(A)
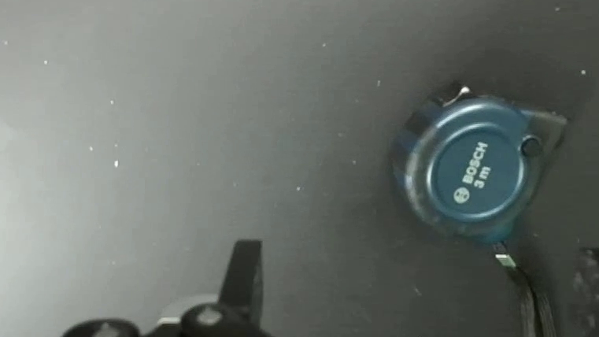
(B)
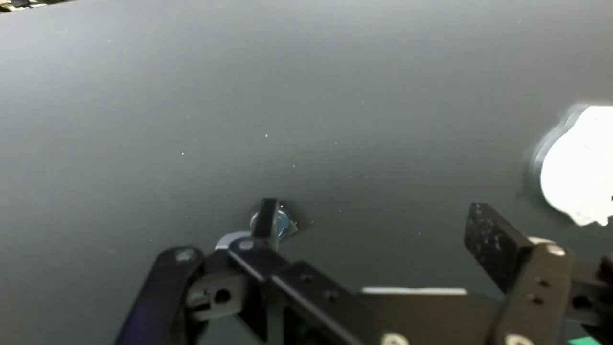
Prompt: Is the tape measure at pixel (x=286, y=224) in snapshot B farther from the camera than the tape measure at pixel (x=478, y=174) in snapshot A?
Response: Yes

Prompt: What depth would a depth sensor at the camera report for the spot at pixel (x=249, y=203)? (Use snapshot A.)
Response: Roughly 27.6 cm

